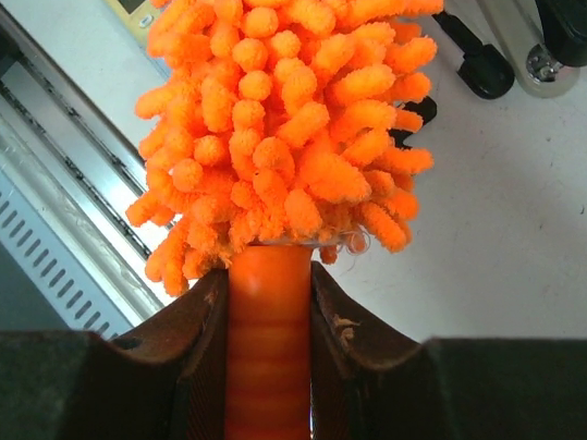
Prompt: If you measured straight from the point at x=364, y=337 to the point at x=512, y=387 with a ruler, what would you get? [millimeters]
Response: Roughly 50 mm in a straight line.

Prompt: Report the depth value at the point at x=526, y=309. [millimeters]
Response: Depth: 285 mm.

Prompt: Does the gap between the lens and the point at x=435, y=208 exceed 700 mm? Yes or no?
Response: No

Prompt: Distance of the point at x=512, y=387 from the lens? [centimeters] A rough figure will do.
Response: Its depth is about 3 cm.

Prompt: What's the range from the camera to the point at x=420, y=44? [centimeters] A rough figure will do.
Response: Around 12 cm.

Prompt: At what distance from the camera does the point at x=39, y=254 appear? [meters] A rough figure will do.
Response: Around 0.33 m.

